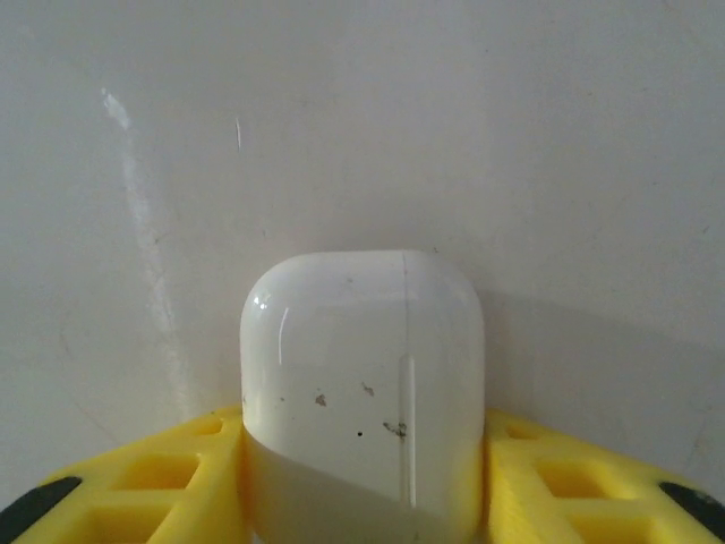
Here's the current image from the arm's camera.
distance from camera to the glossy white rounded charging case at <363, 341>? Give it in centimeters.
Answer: 7.4
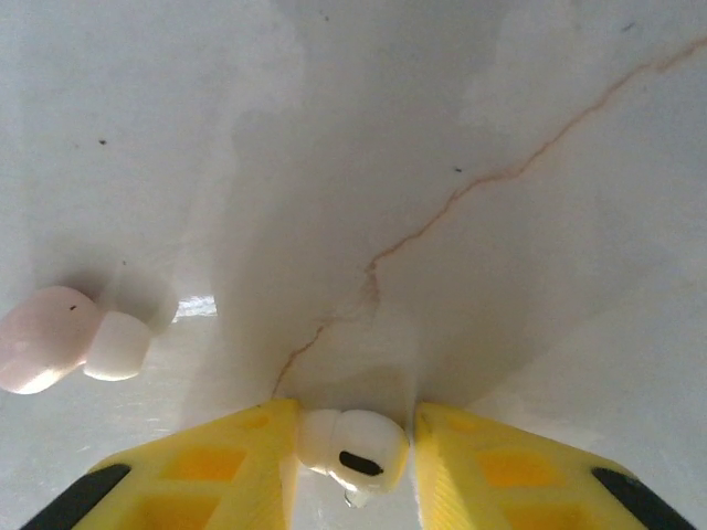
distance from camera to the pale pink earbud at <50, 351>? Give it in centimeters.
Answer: 7.1
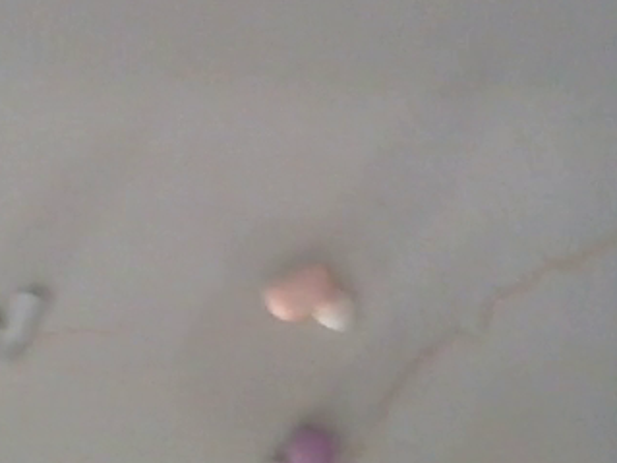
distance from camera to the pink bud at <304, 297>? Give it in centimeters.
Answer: 23.2
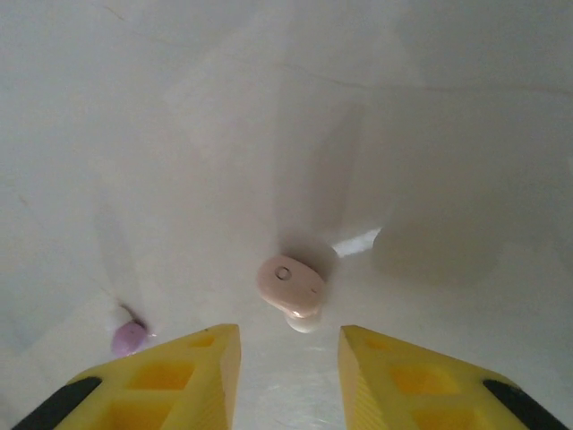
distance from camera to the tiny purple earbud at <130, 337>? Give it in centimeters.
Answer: 16.3
